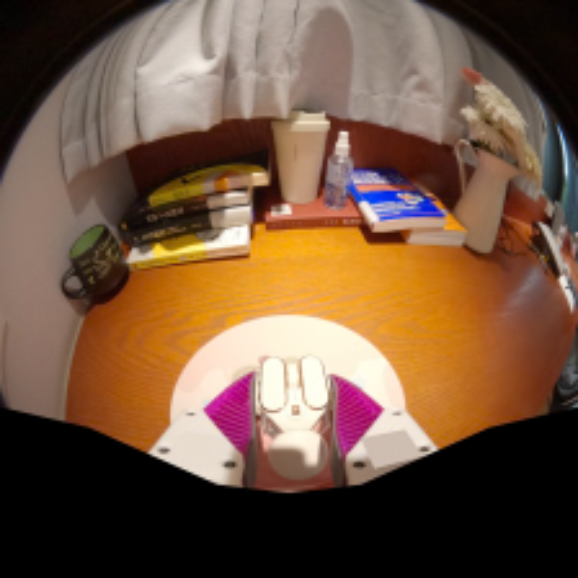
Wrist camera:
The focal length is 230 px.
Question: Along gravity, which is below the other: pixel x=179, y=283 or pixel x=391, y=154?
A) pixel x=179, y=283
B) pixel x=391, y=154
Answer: A)

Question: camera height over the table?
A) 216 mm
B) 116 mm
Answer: A)

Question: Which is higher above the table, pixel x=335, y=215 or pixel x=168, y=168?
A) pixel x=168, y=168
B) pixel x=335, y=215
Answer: A)

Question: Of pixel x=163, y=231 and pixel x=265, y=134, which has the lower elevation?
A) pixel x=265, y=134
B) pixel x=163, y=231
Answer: B)

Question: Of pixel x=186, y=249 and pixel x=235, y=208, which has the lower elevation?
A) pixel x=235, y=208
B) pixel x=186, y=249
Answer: B)

